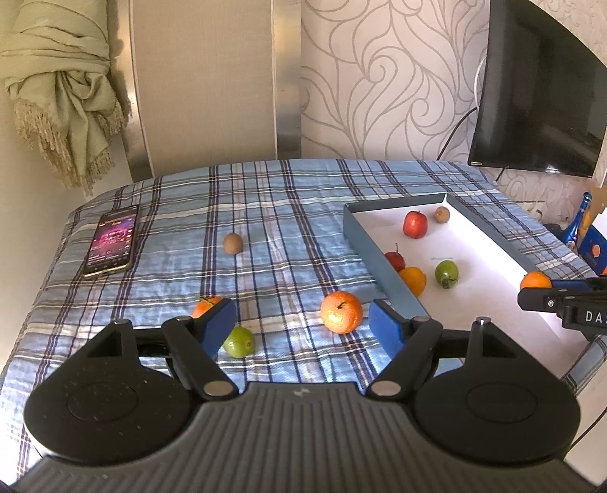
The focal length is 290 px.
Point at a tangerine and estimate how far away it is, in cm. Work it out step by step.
Location: (340, 312)
Edge pixels: (322, 320), (361, 304)
Apparent span = √((361 - 322)² + (320 - 304)²) = 42 px
Actual span ≈ 3.7 cm
Distance = focal length × actual span / apparent span = 290 × 3.7 / 42 = 25.5 cm
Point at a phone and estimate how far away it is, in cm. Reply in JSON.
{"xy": [112, 239], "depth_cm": 34.0}
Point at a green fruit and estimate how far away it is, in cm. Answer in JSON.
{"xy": [238, 342], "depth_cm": 21.5}
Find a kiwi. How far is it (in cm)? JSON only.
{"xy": [232, 243], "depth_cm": 32.5}
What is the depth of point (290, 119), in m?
0.541
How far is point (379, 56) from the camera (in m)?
0.532
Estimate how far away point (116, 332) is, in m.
0.081
